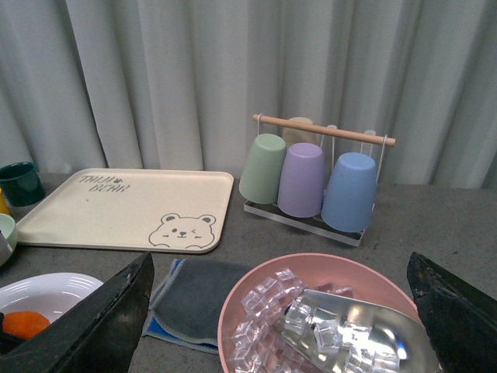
Prompt: gripper has to go left to reach the plate near <50, 294>? Answer in JSON.
Response: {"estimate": true}

Prompt: Determine the axial distance between the fingertips and the plate near <50, 294>. (in mm) No need to be exact. Answer in JSON.
Response: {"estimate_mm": 211}

